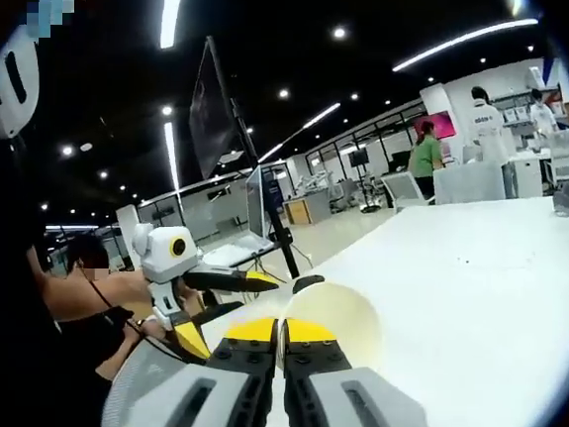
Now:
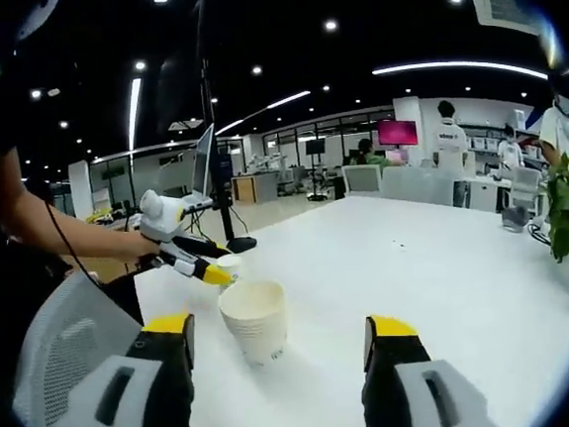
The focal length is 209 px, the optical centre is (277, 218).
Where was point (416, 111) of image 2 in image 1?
[444, 98]
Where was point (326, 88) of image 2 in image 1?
[354, 97]
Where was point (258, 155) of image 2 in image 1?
[305, 176]
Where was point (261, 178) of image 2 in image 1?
[312, 199]
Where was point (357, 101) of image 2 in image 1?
[387, 102]
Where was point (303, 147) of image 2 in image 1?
[346, 159]
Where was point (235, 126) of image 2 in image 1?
[275, 151]
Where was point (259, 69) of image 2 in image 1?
[286, 92]
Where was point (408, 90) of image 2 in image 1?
[431, 79]
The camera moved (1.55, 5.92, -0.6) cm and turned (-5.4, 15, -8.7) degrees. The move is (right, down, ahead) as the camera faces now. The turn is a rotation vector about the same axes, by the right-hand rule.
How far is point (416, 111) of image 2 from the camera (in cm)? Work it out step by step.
In image 1: (444, 98)
Lens distortion: too large to triangulate
Depth by eye ≈ 371.3 cm
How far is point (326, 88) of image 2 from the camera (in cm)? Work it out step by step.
In image 1: (354, 97)
Lens distortion: too large to triangulate
Depth by eye ≈ 379.8 cm
